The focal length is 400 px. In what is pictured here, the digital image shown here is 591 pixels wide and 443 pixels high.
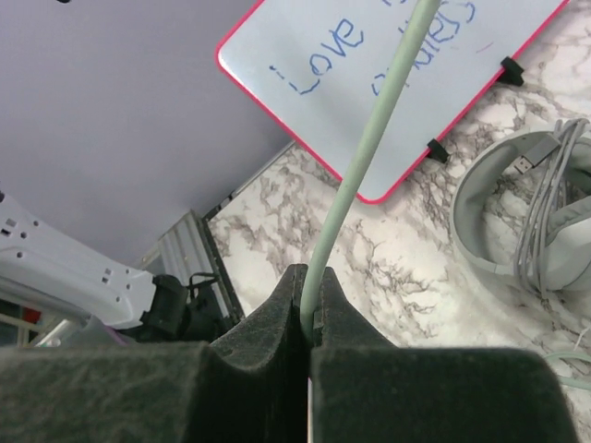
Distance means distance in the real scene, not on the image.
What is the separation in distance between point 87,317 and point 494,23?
2.876 feet

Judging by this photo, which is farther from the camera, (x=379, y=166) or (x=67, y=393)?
(x=379, y=166)

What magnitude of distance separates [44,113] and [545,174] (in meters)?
0.682

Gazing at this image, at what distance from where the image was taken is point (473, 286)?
42.6 centimetres

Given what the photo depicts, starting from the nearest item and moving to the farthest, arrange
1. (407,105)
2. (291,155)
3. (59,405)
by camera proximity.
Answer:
1. (59,405)
2. (407,105)
3. (291,155)

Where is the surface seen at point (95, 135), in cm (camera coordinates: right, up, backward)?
(-32.2, 14.0, -67.6)

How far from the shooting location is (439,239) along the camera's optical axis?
0.479 meters

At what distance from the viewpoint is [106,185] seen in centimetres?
73.0

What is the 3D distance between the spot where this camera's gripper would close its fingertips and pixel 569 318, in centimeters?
33.6

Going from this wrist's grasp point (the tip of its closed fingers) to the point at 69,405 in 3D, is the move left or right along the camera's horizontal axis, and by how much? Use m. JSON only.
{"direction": "left", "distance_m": 0.025}

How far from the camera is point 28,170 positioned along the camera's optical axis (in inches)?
26.42

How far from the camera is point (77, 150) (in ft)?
2.232

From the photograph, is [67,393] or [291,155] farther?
[291,155]

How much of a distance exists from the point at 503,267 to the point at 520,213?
0.109 m

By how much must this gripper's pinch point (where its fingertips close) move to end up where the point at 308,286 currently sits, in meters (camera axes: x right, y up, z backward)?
(-0.004, 0.001, 0.034)

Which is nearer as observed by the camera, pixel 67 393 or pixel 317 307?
pixel 67 393

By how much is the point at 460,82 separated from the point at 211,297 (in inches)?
19.31

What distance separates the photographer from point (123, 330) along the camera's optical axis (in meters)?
0.507

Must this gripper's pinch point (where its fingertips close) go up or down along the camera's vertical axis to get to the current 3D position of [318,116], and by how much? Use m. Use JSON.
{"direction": "up", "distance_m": 0.159}

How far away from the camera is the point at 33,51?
58.5 centimetres

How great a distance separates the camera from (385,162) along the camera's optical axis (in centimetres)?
53.0

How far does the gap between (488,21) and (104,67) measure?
55.8cm

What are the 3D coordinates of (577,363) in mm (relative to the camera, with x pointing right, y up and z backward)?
(255, -128, -337)

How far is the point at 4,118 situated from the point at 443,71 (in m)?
0.633

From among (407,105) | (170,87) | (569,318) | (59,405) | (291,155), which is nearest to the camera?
(59,405)

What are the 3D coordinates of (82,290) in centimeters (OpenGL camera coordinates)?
(-22.6, -7.4, -44.5)

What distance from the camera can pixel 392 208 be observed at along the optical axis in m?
0.544
